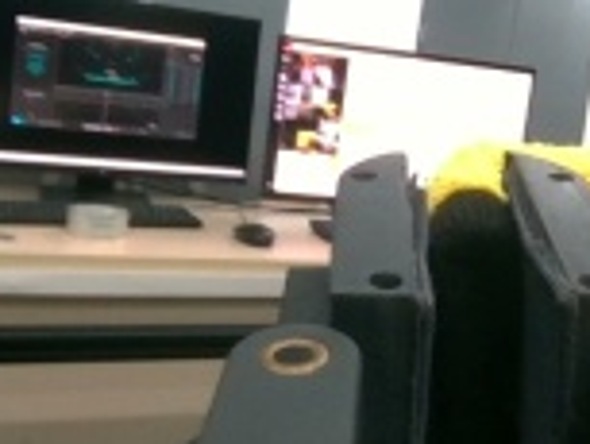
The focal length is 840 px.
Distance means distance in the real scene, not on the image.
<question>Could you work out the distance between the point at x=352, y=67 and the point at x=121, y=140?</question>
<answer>As the crow flies, the point at x=352, y=67 to the point at x=121, y=140 is 51.8 cm.</answer>
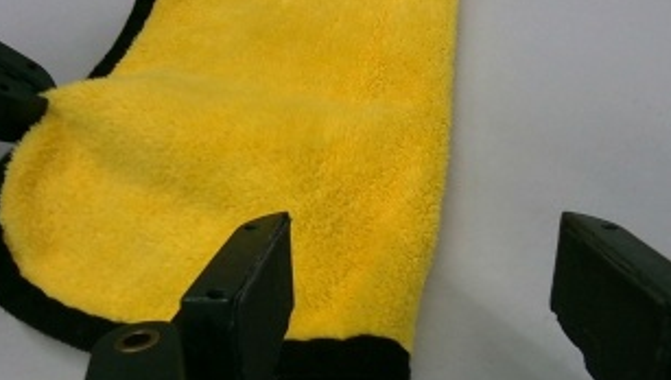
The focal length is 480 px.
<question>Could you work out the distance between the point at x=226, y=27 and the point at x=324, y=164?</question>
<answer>As the crow flies, the point at x=226, y=27 to the point at x=324, y=164 is 9.6 cm.</answer>
